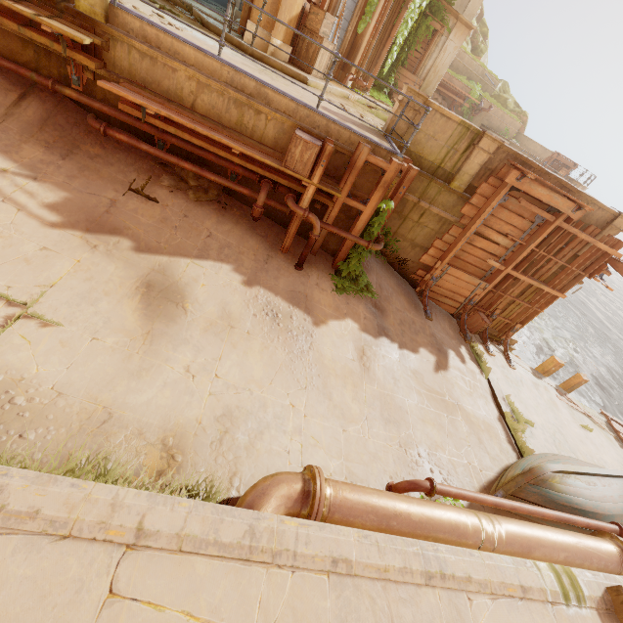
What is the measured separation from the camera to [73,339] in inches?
163

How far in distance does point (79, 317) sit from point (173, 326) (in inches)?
48.6

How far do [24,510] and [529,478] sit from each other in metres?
7.37

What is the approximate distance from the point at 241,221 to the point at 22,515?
625 centimetres

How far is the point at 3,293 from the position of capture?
13.0 feet

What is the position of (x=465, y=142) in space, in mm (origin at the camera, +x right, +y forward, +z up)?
(4075, 8300, 4495)

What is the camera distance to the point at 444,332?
10.1 metres

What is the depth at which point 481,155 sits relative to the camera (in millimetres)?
8394

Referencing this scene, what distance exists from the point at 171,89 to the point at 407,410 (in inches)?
318

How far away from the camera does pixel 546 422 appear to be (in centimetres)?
1016

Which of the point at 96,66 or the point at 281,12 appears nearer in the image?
the point at 96,66

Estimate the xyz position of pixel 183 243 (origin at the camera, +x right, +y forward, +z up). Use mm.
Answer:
(-2552, 6227, 1363)

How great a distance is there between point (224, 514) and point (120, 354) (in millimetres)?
2839

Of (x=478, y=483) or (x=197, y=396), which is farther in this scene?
(x=478, y=483)

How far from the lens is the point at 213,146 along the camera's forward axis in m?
6.40

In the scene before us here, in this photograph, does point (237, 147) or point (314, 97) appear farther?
point (314, 97)

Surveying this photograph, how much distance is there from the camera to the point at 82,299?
455cm

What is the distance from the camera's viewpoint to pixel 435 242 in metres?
9.92

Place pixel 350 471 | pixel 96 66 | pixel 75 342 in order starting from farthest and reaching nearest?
pixel 96 66
pixel 350 471
pixel 75 342

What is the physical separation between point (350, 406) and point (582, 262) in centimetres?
963

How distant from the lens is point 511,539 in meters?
4.42

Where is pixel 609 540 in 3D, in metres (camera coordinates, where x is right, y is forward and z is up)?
(5.00, 5.25, -3.84)

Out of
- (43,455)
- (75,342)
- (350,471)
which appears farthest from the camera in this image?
(350,471)
